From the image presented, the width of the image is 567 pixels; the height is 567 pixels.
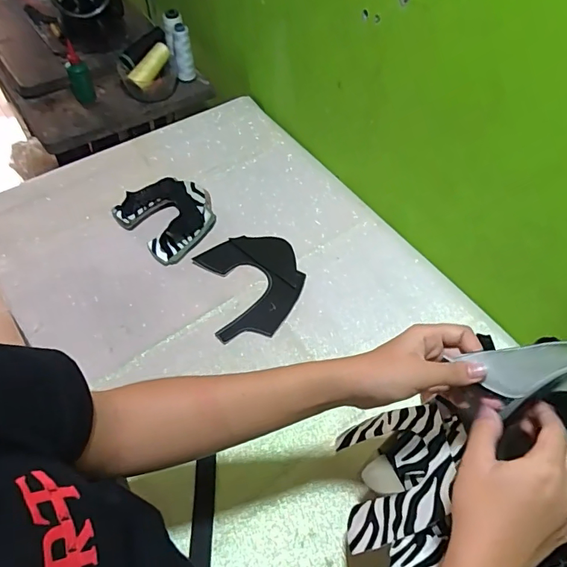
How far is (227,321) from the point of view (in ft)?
2.24

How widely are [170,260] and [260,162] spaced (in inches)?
11.47

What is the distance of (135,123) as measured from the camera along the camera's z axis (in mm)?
968

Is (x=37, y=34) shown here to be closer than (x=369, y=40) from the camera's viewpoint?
No

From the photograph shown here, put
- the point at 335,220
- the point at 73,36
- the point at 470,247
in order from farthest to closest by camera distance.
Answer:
the point at 73,36
the point at 335,220
the point at 470,247

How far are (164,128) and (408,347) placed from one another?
0.76 m

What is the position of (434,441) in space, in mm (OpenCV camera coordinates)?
(156, 164, 461)

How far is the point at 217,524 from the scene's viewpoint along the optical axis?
20.74 inches

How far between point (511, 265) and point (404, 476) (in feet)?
1.26

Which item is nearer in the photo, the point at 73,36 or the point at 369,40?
the point at 369,40

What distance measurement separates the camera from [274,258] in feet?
2.50

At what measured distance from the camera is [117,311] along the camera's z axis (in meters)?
0.70

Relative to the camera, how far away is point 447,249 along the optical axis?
77.8 cm

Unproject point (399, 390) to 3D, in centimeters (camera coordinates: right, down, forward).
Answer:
(9.3, 8.5, 35.8)

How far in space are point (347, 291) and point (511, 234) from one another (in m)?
0.26

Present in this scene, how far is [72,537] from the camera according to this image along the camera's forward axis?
21.5 cm

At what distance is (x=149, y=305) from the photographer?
0.71 metres

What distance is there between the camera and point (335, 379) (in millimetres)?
372

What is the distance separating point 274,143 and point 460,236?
1.374 ft

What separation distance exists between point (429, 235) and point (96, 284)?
0.57 meters

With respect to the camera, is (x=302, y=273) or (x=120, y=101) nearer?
(x=302, y=273)

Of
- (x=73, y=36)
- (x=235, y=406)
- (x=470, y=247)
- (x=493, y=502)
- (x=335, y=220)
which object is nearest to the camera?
(x=493, y=502)

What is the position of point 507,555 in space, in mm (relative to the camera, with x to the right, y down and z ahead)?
(144, 174, 284)
